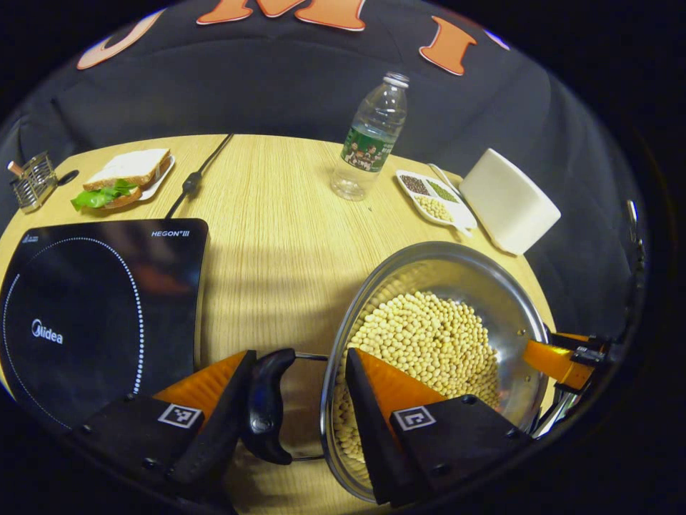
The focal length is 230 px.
proximity winner the point at (481,189) vs the point at (126,314)	point at (126,314)
the point at (302,263) depth estimate (centimetres)	21
camera range to the point at (479,210) (centimetres)	42
range the point at (162,369) to the point at (106,267) (centimetres)	10
more distant of the point at (316,300) / the point at (162,369)	point at (316,300)
dist the point at (126,314) to the point at (481,189) (centimetres)	59
the point at (106,267) distance from viewpoint (centimetres)	10
